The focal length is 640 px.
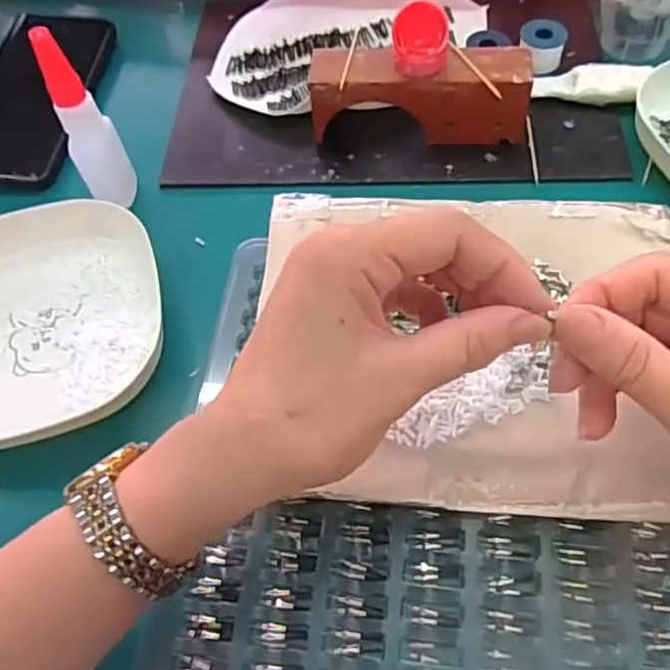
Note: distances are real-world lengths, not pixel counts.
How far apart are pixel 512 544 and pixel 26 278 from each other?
301mm

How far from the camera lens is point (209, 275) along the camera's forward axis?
0.380 metres

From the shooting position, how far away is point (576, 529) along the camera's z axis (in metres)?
0.287

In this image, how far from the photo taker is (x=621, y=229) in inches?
13.58

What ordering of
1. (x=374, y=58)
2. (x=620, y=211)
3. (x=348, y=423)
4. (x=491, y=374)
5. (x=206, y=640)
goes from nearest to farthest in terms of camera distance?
(x=348, y=423) → (x=206, y=640) → (x=491, y=374) → (x=620, y=211) → (x=374, y=58)

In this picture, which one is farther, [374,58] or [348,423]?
[374,58]

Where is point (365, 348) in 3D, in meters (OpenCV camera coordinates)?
(0.010, 0.004, 0.209)

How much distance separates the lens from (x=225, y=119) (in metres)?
0.439

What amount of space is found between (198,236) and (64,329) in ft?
0.309

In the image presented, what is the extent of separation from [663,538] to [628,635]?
0.045 m

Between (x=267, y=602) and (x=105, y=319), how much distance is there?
180 millimetres

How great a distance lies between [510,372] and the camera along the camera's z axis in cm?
30.4

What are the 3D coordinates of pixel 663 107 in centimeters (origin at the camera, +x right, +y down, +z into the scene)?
(21.3, -14.7, 41.1)

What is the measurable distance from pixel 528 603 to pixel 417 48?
0.972ft

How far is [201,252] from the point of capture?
1.268ft

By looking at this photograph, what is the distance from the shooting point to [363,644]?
270 mm

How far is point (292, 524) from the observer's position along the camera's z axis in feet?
0.973

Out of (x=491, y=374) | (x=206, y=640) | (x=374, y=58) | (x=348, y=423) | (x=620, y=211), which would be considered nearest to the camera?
(x=348, y=423)

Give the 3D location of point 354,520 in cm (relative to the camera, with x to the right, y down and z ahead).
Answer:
(0.9, 8.4, 29.1)

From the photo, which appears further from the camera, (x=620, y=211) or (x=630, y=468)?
(x=620, y=211)

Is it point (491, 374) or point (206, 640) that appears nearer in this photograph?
point (206, 640)

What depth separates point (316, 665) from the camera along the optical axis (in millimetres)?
262

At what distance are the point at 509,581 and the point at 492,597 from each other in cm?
1.1
